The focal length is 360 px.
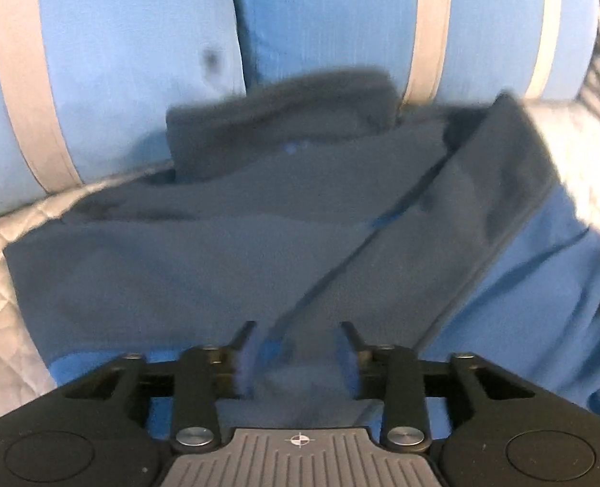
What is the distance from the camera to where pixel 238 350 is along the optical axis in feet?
0.328

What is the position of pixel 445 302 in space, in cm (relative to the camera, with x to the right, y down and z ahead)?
(10.3, 4.1, 23.2)

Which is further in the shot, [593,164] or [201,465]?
[593,164]

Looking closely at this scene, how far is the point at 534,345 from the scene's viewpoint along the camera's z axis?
22.5 cm

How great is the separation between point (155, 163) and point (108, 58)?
0.110 metres

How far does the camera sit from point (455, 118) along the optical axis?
364 millimetres

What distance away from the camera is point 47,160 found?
24.4 cm

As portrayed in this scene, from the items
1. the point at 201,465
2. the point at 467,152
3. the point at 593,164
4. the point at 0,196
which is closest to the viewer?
the point at 201,465

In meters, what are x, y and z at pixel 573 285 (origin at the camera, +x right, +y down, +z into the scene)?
(0.248, 0.037, 0.248)

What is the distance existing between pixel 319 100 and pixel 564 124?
0.489 metres

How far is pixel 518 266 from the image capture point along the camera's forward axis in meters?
0.262

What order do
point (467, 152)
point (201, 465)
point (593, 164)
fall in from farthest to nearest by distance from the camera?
1. point (593, 164)
2. point (467, 152)
3. point (201, 465)

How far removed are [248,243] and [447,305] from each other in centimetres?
15.0

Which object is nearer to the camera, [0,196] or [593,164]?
[0,196]

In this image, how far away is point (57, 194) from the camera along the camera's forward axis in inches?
10.98

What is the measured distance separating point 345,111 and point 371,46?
0.075 m

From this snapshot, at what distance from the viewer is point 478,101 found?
1.273 ft

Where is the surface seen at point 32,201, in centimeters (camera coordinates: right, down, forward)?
(-25.8, -4.2, 26.7)

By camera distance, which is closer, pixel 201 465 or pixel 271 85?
pixel 201 465

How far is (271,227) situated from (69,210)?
0.189m

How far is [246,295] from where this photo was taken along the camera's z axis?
231 millimetres

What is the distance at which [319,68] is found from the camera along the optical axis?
31.5 cm

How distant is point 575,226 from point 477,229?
0.440ft
